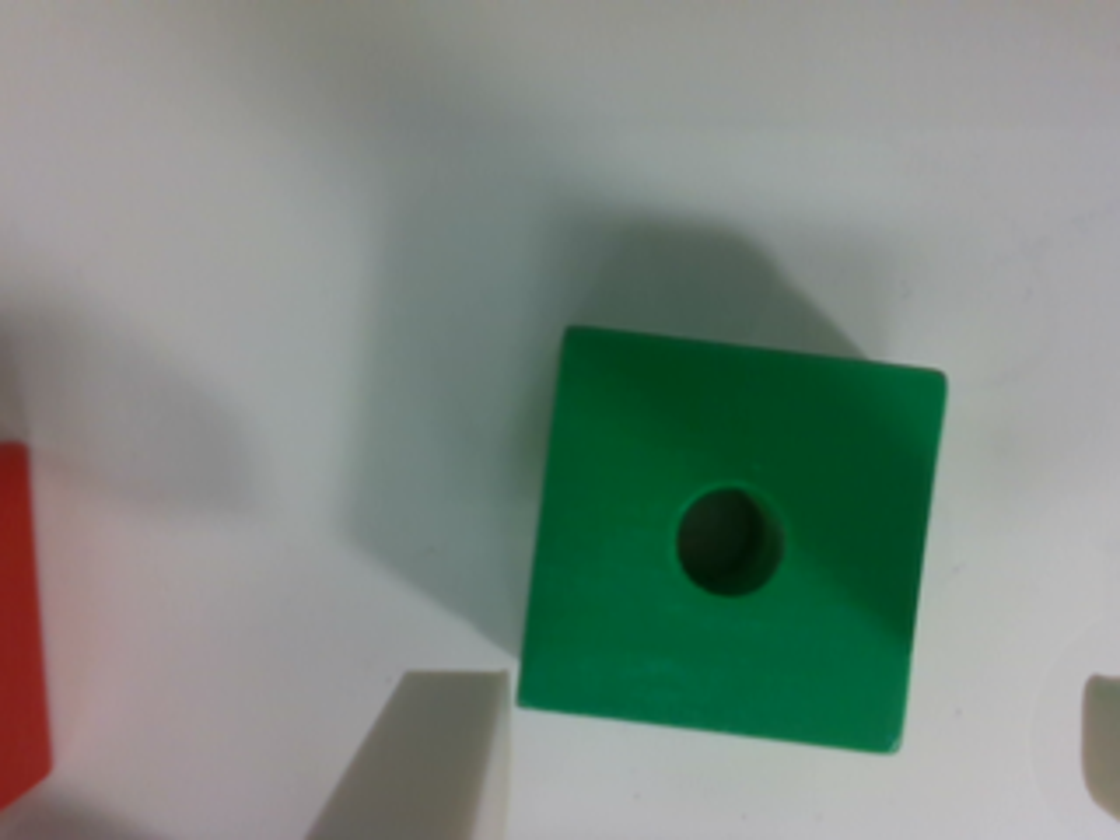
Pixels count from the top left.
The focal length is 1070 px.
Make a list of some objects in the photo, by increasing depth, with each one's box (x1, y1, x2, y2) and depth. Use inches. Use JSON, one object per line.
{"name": "red block", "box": [0, 444, 52, 808], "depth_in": 7.3}
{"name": "green block", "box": [518, 329, 945, 752], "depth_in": 7.4}

